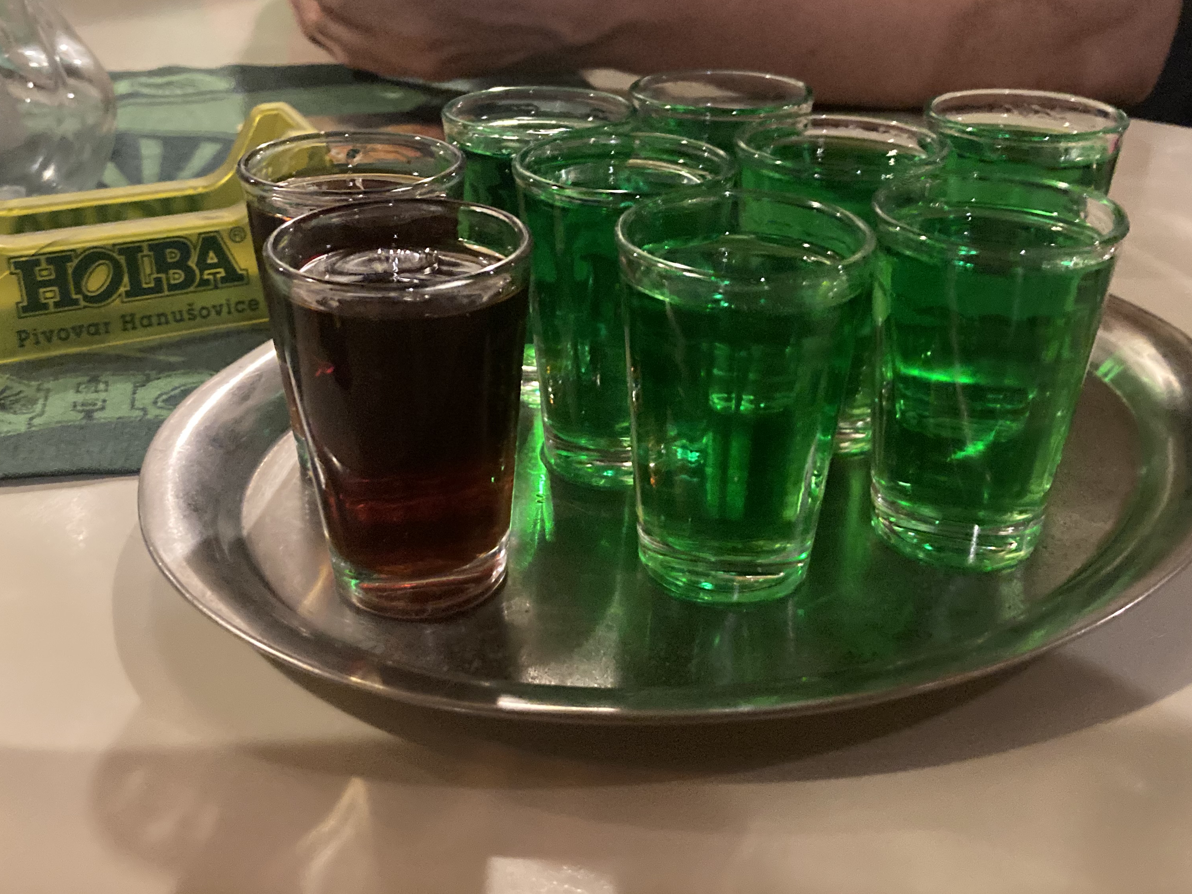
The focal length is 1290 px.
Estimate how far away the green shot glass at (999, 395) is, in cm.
24.9
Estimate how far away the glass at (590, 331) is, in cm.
27.5
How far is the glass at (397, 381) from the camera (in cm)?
23.3
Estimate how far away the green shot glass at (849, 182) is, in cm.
28.8
